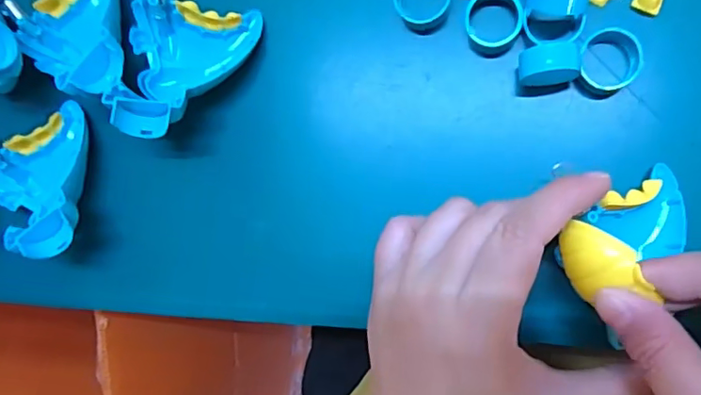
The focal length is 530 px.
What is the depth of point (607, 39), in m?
0.224
